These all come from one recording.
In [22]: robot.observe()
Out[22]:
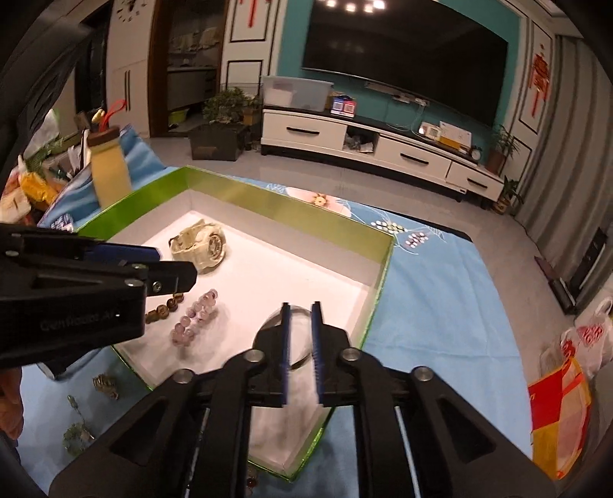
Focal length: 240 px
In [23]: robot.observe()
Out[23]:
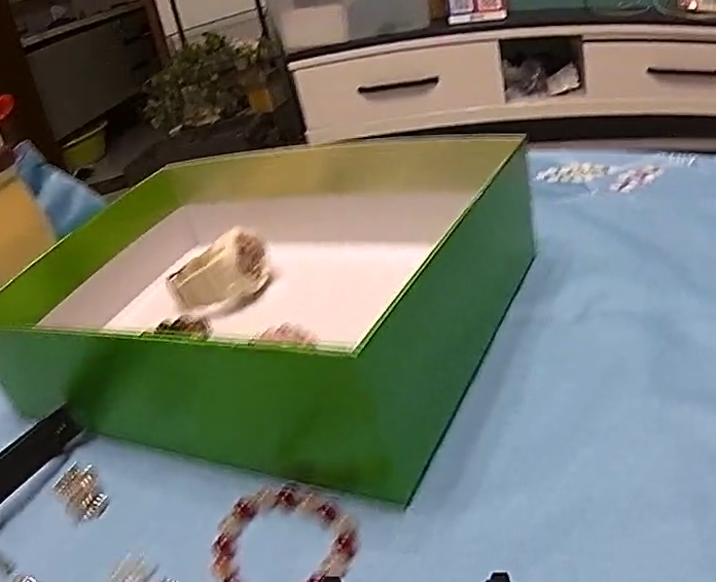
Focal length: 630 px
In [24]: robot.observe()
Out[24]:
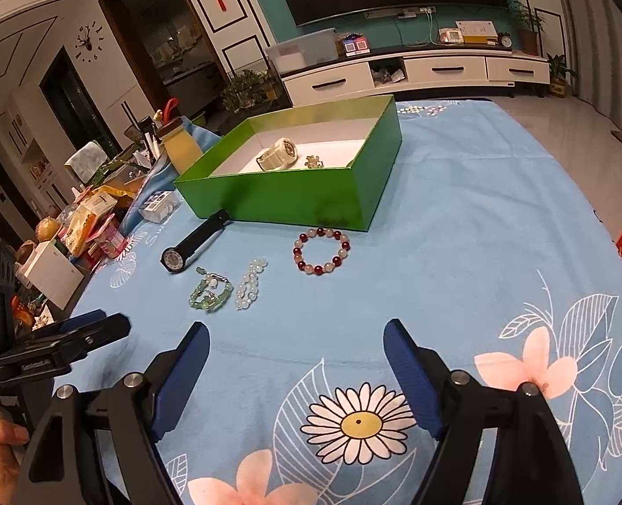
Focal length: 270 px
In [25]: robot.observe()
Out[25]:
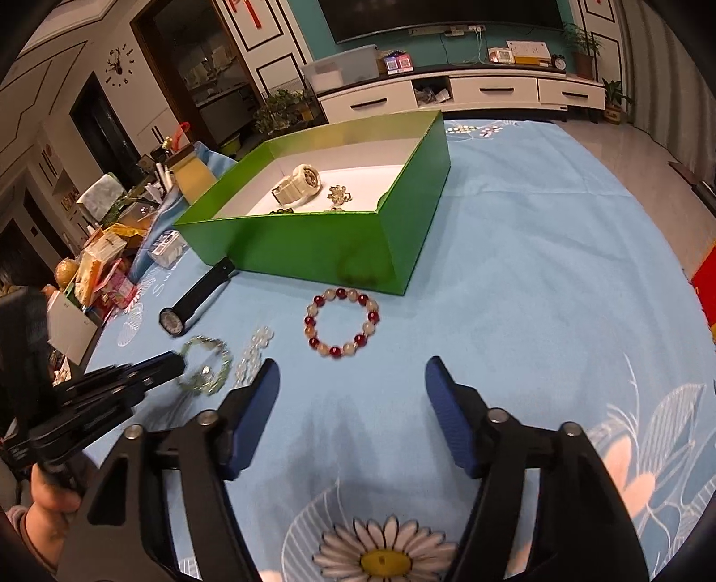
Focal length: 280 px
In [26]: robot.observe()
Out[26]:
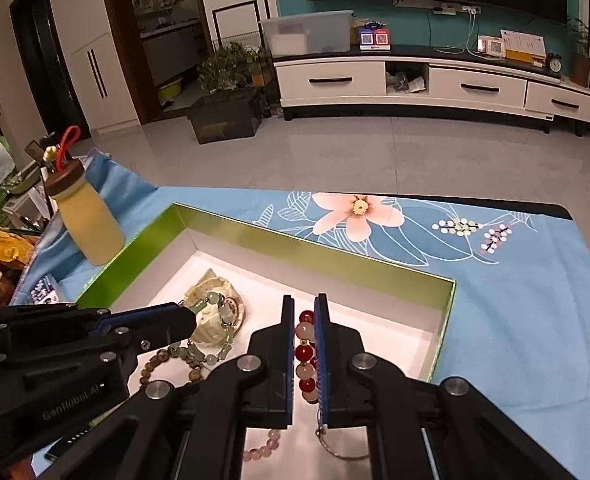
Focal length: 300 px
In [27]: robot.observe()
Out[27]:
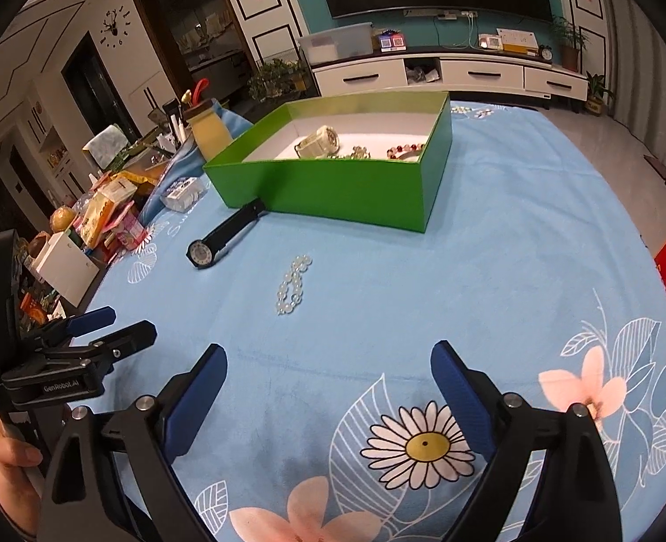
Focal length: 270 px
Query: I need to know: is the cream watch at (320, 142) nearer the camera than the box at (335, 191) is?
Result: No
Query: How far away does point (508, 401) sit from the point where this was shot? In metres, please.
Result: 0.066 meters
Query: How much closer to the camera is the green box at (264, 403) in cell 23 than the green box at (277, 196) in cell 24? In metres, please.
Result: 0.052 meters
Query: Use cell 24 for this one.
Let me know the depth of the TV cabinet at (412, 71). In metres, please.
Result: 1.397 meters
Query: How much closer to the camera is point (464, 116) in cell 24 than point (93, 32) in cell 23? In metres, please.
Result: 2.883 meters
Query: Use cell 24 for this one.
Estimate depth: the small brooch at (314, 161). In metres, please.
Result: 0.366 meters
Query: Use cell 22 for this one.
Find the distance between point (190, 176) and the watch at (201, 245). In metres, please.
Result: 0.123 meters
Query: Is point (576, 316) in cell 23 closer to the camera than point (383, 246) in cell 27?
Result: No
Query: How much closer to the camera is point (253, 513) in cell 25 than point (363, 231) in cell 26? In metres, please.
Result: 0.205 meters
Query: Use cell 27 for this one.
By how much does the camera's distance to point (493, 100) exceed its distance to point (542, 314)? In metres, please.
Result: 1.207 meters
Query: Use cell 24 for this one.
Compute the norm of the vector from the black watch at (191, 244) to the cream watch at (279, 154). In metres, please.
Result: 0.186 meters
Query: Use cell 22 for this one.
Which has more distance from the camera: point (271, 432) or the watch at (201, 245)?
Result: The watch at (201, 245)
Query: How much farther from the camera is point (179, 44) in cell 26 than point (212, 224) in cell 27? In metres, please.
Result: 2.312 meters
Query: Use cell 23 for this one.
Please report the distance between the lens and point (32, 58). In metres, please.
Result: 2.754 meters
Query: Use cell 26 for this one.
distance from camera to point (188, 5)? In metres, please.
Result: 2.770 meters
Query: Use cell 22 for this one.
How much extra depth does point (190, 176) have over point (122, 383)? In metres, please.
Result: 0.150 meters
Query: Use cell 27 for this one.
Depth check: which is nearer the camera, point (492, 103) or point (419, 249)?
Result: Point (419, 249)
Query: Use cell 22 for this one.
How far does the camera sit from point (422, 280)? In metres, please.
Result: 0.273 meters
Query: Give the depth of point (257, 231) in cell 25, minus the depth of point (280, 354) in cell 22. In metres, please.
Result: 0.124 meters
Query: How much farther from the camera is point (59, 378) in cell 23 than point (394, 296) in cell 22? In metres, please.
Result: 0.046 meters
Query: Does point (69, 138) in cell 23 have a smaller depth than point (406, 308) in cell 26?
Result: No
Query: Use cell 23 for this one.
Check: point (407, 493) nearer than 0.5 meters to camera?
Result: Yes
